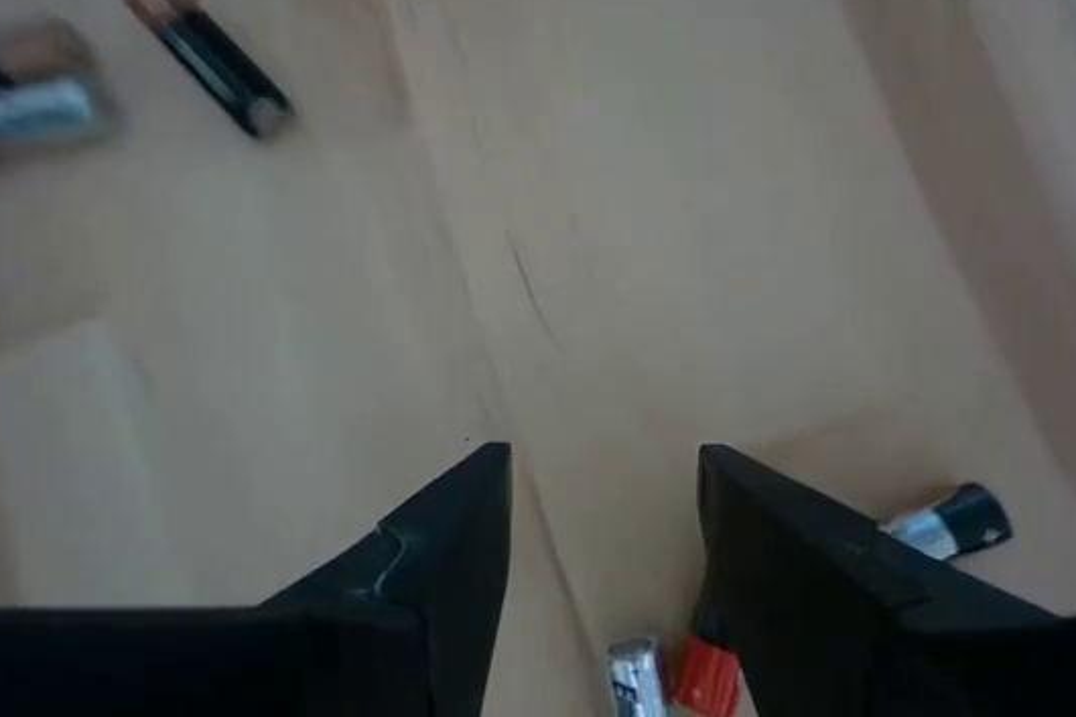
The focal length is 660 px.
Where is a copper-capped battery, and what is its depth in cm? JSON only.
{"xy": [216, 59], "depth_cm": 15.9}
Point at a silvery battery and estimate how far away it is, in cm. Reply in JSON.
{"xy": [636, 655], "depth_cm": 14.4}
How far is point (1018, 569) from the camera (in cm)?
14.8
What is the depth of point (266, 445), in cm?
16.3
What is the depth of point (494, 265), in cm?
16.2
